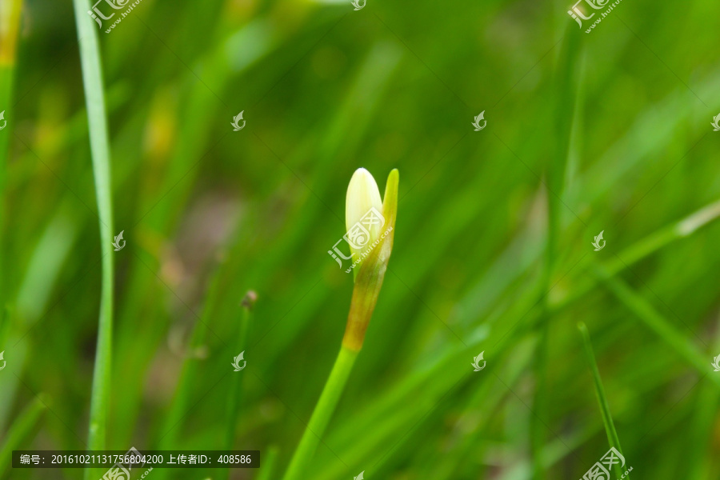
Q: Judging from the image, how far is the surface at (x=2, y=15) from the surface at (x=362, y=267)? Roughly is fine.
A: 11 cm
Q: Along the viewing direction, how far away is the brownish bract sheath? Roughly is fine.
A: 15 cm
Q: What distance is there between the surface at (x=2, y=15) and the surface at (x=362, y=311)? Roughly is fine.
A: 11 cm
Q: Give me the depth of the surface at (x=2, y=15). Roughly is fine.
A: 19 cm
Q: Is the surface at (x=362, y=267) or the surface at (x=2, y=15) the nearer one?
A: the surface at (x=362, y=267)
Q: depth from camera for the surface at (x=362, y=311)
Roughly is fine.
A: 15 cm
